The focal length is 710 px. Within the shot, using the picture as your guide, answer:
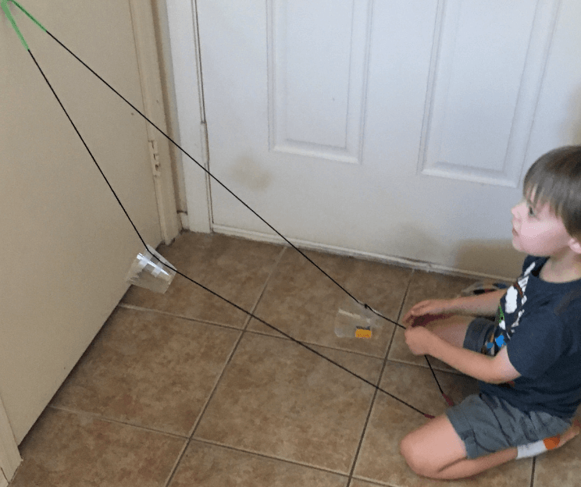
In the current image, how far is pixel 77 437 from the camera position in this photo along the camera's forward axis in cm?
136

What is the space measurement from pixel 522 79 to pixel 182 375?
0.91 m

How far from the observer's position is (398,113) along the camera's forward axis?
1.53 metres

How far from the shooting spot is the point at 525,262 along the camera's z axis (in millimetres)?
1280

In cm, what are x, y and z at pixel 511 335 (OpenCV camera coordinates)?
(39, 16, 127)

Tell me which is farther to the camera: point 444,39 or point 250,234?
point 250,234

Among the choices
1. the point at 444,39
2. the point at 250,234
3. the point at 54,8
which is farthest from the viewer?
the point at 250,234

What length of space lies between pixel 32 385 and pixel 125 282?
37cm

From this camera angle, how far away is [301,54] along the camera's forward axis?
1.52 meters

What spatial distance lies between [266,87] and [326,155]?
0.21 metres

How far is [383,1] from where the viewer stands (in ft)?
4.60

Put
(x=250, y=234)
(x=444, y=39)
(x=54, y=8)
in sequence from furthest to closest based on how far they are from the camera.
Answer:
1. (x=250, y=234)
2. (x=444, y=39)
3. (x=54, y=8)

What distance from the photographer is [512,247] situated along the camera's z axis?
1.63m

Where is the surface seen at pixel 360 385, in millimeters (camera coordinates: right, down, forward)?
(143, 291, 1458)

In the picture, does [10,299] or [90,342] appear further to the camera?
[90,342]

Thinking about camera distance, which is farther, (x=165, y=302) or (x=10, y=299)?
(x=165, y=302)

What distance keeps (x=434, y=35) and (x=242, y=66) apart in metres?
0.42

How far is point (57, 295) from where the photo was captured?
4.46ft

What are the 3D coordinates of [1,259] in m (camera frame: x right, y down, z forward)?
(-0.48, 0.03, 1.17)

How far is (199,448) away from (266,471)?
0.45 ft

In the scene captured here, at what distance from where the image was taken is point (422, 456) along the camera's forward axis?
1.27 metres

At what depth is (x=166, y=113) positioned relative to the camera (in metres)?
1.68

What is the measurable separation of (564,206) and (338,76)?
638 mm
